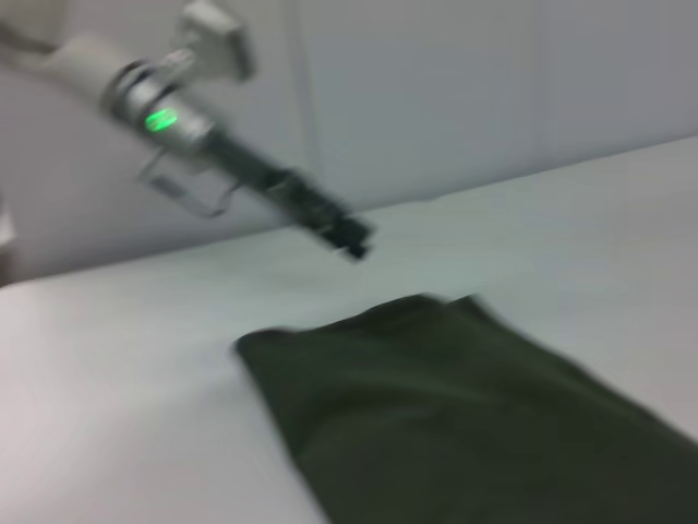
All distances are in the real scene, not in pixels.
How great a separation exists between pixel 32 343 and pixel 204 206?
29.4 cm

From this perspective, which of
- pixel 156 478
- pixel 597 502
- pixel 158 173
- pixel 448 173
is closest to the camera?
pixel 597 502

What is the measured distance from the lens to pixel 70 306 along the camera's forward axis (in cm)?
71.5

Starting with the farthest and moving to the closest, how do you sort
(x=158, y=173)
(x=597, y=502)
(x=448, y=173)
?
(x=448, y=173)
(x=158, y=173)
(x=597, y=502)

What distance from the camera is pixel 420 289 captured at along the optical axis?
66.9cm

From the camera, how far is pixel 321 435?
0.442 meters

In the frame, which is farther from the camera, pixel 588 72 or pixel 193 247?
pixel 588 72

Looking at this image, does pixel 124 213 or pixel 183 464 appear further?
pixel 124 213

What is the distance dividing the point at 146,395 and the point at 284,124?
456 mm

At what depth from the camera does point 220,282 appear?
2.439 ft

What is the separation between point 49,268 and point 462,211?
0.538m

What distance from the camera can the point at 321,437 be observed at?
441 mm

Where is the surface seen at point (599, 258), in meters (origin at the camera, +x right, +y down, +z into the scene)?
(0.256, -0.006, 0.699)

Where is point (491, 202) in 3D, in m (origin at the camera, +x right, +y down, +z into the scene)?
(0.190, -0.085, 0.924)

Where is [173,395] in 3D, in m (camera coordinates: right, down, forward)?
(-0.144, 0.105, 0.526)

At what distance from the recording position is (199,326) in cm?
63.9

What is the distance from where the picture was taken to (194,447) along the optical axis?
460mm

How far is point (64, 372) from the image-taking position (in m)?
0.576

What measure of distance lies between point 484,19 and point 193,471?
750mm

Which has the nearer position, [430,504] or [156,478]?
[430,504]

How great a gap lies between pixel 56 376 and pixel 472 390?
0.355m

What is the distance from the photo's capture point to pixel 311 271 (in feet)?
2.448

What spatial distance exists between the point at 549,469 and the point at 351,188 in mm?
623
